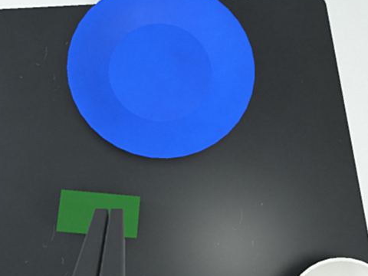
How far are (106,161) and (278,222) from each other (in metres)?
0.211

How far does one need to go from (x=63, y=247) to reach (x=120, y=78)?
206mm

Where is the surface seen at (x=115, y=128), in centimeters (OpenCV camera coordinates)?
(-7.9, -1.1, 44.7)

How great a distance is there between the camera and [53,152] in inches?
17.56

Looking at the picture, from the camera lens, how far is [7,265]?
0.412 m

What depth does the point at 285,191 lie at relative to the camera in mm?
476

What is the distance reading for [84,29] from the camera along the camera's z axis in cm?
46.3

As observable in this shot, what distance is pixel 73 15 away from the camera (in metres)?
0.486

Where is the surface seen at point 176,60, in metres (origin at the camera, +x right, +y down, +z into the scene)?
(-0.010, -0.095, 0.488)

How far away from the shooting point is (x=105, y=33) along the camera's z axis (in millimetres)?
475

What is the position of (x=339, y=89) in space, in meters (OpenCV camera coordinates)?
(0.191, -0.059, 0.514)

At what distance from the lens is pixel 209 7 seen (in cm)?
49.4

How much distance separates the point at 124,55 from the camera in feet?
1.573

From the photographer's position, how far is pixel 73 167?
0.446m
